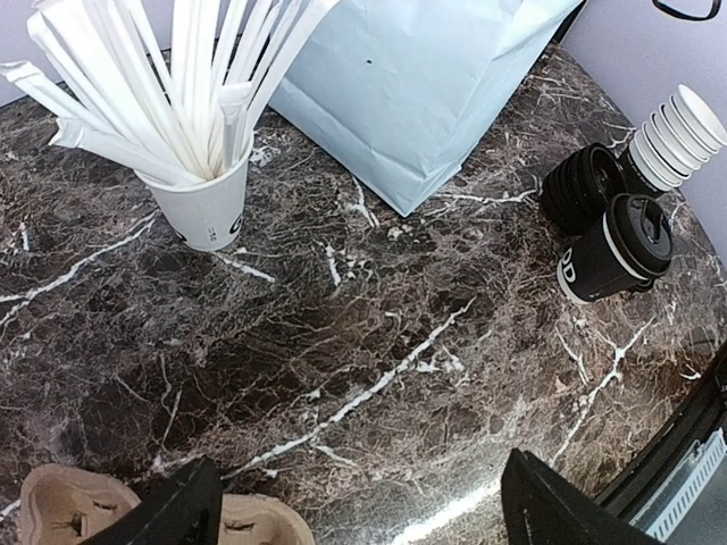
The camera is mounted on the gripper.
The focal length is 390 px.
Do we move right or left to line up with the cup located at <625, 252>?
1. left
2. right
2
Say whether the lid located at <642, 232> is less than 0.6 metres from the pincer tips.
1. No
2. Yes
2
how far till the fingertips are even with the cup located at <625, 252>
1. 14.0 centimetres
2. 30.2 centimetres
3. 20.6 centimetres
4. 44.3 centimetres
3
